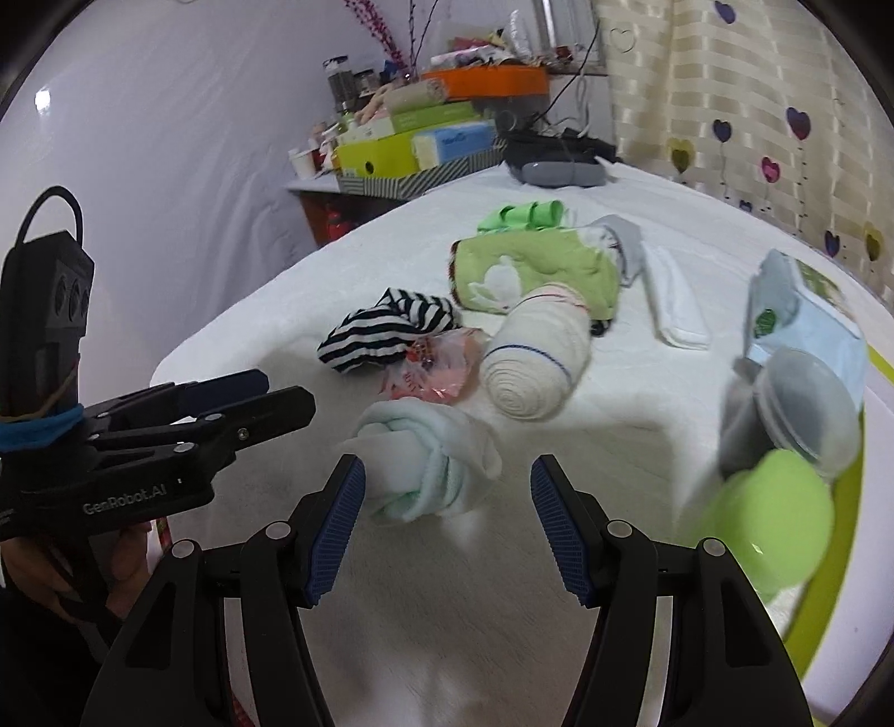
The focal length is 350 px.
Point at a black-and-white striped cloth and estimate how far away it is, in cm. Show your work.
Pixel: (380, 334)
Edges: (325, 363), (442, 297)
Apparent size = √((442 − 325)² + (363 − 297)²) = 134 px
True size ≈ 8.7 cm
Depth = focal length × true size ÷ apparent size = 350 × 8.7 ÷ 134 = 22.7 cm
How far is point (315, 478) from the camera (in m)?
0.175
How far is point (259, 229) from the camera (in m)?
0.935
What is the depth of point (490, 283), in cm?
21.8
